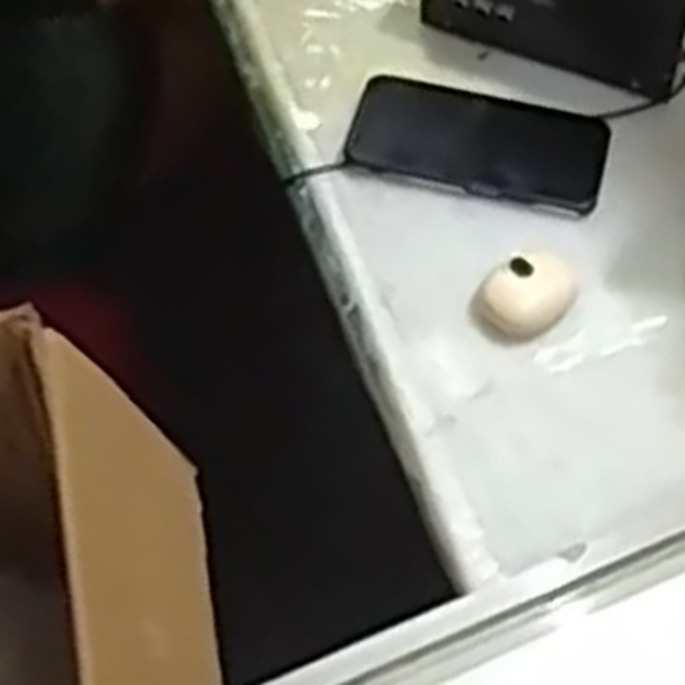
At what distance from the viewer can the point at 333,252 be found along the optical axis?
86.6 cm

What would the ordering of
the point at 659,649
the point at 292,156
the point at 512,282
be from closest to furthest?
the point at 659,649
the point at 512,282
the point at 292,156

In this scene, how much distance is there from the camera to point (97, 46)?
1.229m

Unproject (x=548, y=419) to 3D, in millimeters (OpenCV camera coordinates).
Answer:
(117, 44, 804)

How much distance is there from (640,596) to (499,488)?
0.647ft

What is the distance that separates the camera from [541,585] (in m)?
0.593

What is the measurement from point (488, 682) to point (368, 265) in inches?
13.81

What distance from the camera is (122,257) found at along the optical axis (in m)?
1.381

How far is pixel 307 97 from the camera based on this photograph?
0.993 metres

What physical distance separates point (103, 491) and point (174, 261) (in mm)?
649

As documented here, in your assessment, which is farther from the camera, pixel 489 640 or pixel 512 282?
pixel 512 282

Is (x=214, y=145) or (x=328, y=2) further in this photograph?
(x=214, y=145)

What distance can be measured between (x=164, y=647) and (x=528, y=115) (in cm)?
40.0

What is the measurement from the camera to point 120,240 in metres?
1.368

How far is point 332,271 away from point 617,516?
22.8 cm

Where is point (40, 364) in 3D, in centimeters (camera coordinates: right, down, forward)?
(-15.9, 1.1, 77.9)

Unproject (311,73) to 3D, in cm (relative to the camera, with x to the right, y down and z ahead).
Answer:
(-2.2, -18.7, 98.6)

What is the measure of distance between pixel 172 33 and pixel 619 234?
0.539 m

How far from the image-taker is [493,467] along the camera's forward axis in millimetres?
787

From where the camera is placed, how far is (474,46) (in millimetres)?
953

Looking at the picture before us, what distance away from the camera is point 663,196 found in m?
0.874

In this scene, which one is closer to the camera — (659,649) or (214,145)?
(659,649)

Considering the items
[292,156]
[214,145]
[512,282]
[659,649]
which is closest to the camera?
[659,649]
